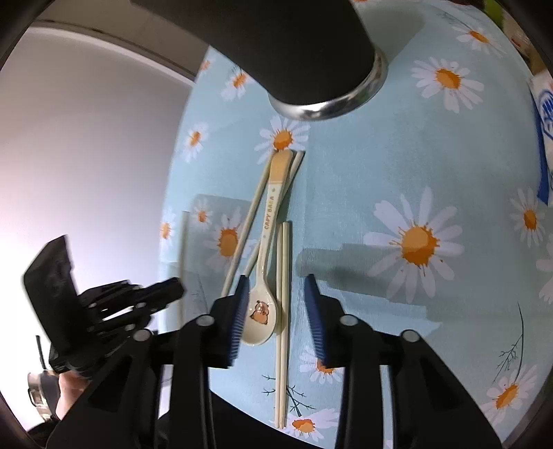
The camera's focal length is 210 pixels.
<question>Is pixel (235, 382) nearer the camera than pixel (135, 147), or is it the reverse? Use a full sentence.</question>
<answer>Of pixel (235, 382) and pixel (135, 147), the lower depth value goes to pixel (235, 382).</answer>
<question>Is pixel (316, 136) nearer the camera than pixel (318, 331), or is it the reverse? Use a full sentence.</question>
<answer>Of pixel (316, 136) and pixel (318, 331), the lower depth value goes to pixel (318, 331).</answer>
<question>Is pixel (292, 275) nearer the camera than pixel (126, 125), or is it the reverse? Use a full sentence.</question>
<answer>Of pixel (292, 275) and pixel (126, 125), the lower depth value goes to pixel (292, 275).</answer>
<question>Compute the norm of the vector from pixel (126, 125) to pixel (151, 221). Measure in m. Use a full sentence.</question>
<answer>A straight line from pixel (126, 125) to pixel (151, 221) would be 0.658 m long.</answer>
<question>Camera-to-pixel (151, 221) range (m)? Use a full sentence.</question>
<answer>Pixel (151, 221) has a depth from the camera of 1.208 m.</answer>
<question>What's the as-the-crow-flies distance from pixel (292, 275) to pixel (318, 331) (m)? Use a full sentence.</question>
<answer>A string stretched from pixel (292, 275) to pixel (318, 331) would measure 0.075 m.</answer>
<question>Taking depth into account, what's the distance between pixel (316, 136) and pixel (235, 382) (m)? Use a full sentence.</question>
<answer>The segment joining pixel (316, 136) and pixel (235, 382) has a length of 0.243 m.</answer>
